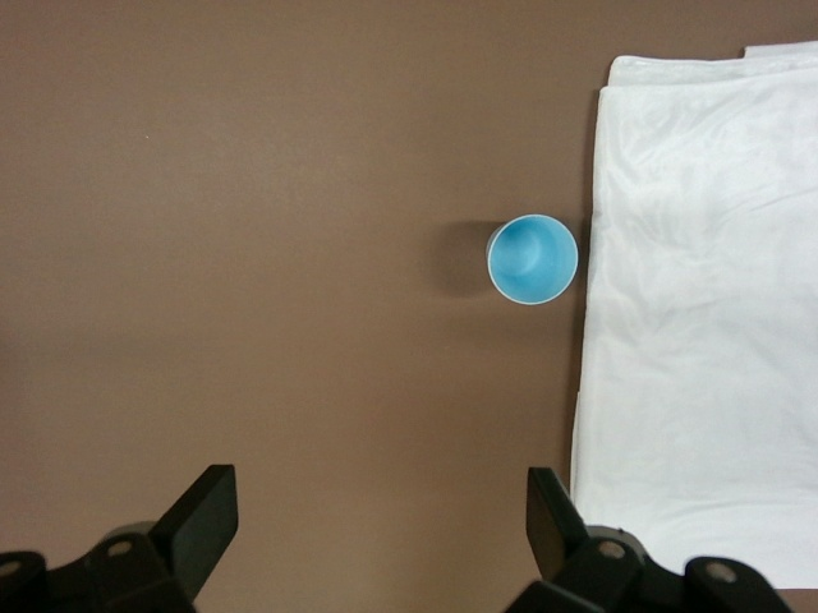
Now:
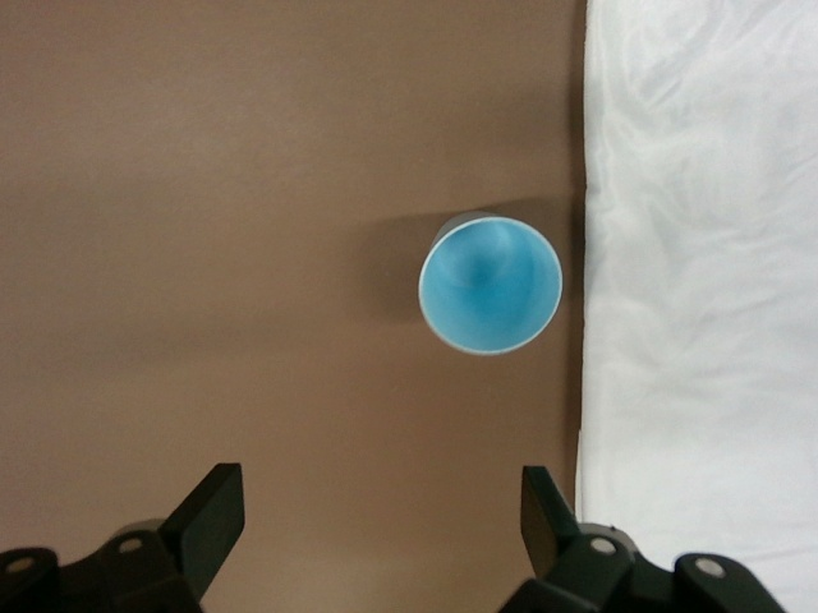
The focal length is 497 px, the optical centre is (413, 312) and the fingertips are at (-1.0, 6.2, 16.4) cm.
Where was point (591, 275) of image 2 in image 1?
[592, 271]
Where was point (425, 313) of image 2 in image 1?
[491, 277]
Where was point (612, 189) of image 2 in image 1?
[609, 214]
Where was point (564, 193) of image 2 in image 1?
[577, 216]
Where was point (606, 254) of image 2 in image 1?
[603, 258]
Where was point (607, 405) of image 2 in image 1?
[599, 368]
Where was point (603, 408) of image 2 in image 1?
[596, 370]
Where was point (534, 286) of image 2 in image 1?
[559, 264]
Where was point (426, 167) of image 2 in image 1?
[485, 191]
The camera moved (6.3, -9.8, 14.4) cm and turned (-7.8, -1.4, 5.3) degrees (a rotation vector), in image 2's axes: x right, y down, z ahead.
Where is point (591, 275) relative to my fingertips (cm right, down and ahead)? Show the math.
In image 1: (592, 271)
Lens distortion: small
Corrected for the turn = (592, 271) rotated by (7.8, 1.4, -5.3) degrees = (602, 183)
Parallax in y = 183 - 275 = -92 px
Pixels from centre = 183 - 312 = -129 px
Depth = (focal length * move down - pixels from centre * move ahead) / parallax = (497 * (-9.8) - (-129) * 14.4) / (-92) = (-4870.6 - (-1857.6)) / (-92) = -3013 / (-92) = 32.8 cm
Right of the camera = (x - centre x) * depth / focal length = (591 - 413) * 32.8 / 497 = 11.7 cm
Down from the camera = (y - centre y) * depth / focal length = (275 - 312) * 32.8 / 497 = -2.4 cm
Offset = (right, down, depth) - fingertips = (11.7, -2.4, 32.8) - (-1.0, 6.2, 16.4) = (12.7, -8.6, 16.4) cm
Between the fingers? no
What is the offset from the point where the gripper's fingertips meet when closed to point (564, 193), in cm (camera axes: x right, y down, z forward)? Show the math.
In image 1: (577, 216)
Lens distortion: small
Corrected for the turn = (577, 216) rotated by (7.8, 1.4, -5.3) degrees = (584, 126)
Parallax in y = 126 - 193 = -67 px
Pixels from centre = 126 - 312 = -186 px
Depth = (focal length * move down - pixels from centre * move ahead) / parallax = (497 * (-9.8) - (-186) * 14.4) / (-67) = (-4870.6 - (-2678.4)) / (-67) = -2192.2 / (-67) = 32.7 cm
Right of the camera = (x - centre x) * depth / focal length = (564 - 413) * 32.7 / 497 = 9.9 cm
Down from the camera = (y - centre y) * depth / focal length = (193 - 312) * 32.7 / 497 = -7.8 cm
Offset = (right, down, depth) - fingertips = (9.9, -7.8, 32.7) - (-1.0, 6.2, 16.4) = (10.9, -14.0, 16.3) cm
Between the fingers? no
